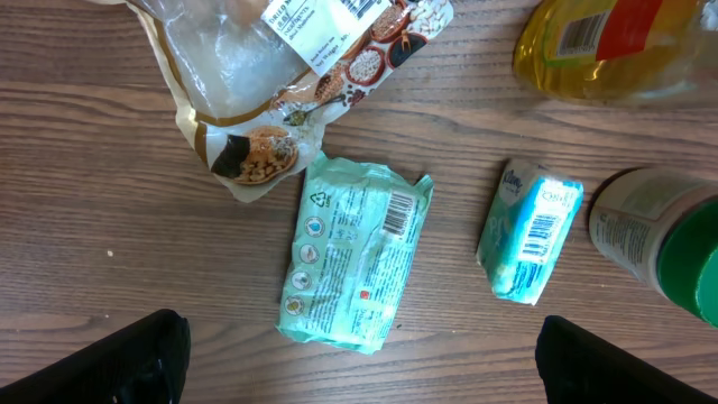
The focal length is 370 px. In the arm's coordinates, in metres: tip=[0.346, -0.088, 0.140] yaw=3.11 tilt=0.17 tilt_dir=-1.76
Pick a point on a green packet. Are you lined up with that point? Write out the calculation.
Green packet: at (362, 209)
Going straight down, the gripper lands at: (353, 199)
Error right in the image: about 0.006 m
Error up in the image: about -0.006 m
Image right, in the arm's axes = (cos(yaw), sin(yaw)) = (cos(3.11), sin(3.11)) = (-1.000, 0.032)
Image up, in the arm's axes = (-sin(yaw), cos(yaw)) = (-0.032, -1.000)
Move = error right * image right + error up * image up = 0.006 * (-1.000, 0.032) + (-0.006) * (-0.032, -1.000) = (-0.006, 0.006) m
Target = tip + move = (0.346, -0.088) + (-0.006, 0.006) = (0.340, -0.082) m
Length of the move = sqrt((-0.006)^2 + 0.006^2) = 0.008 m
Lined up (within 0.02 m)? 0.008 < 0.02, so yes
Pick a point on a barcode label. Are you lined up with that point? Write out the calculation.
Barcode label: at (399, 212)
Going straight down, the gripper lands at: (353, 199)
Error right in the image: about 0.028 m
Error up in the image: about -0.008 m
Image right, in the arm's axes = (cos(yaw), sin(yaw)) = (cos(3.11), sin(3.11)) = (-1.000, 0.032)
Image up, in the arm's axes = (-sin(yaw), cos(yaw)) = (-0.032, -1.000)
Move = error right * image right + error up * image up = 0.028 * (-1.000, 0.032) + (-0.008) * (-0.032, -1.000) = (-0.028, 0.009) m
Target = tip + move = (0.346, -0.088) + (-0.028, 0.009) = (0.318, -0.079) m
Length of the move = sqrt((-0.028)^2 + 0.009^2) = 0.029 m
Lined up (within 0.02 m)? 0.029 >= 0.02, so no
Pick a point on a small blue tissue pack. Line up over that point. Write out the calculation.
Small blue tissue pack: at (540, 196)
Going straight down, the gripper lands at: (353, 199)
Error right in the image: about 0.096 m
Error up in the image: about 0.010 m
Image right, in the arm's axes = (cos(yaw), sin(yaw)) = (cos(3.11), sin(3.11)) = (-1.000, 0.032)
Image up, in the arm's axes = (-sin(yaw), cos(yaw)) = (-0.032, -1.000)
Move = error right * image right + error up * image up = 0.096 * (-1.000, 0.032) + 0.010 * (-0.032, -1.000) = (-0.096, -0.007) m
Target = tip + move = (0.346, -0.088) + (-0.096, -0.007) = (0.250, -0.095) m
Length of the move = sqrt((-0.096)^2 + (-0.007)^2) = 0.096 m
Lined up to begin with (within 0.02 m)? 0.096 >= 0.02, so no
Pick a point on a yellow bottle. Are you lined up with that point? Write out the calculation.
Yellow bottle: at (607, 52)
Going straight down, the gripper lands at: (353, 199)
Error right in the image: about 0.096 m
Error up in the image: about 0.076 m
Image right, in the arm's axes = (cos(yaw), sin(yaw)) = (cos(3.11), sin(3.11)) = (-1.000, 0.032)
Image up, in the arm's axes = (-sin(yaw), cos(yaw)) = (-0.032, -1.000)
Move = error right * image right + error up * image up = 0.096 * (-1.000, 0.032) + 0.076 * (-0.032, -1.000) = (-0.098, -0.073) m
Target = tip + move = (0.346, -0.088) + (-0.098, -0.073) = (0.248, -0.161) m
Length of the move = sqrt((-0.098)^2 + (-0.073)^2) = 0.122 m
Lined up (within 0.02 m)? 0.122 >= 0.02, so no
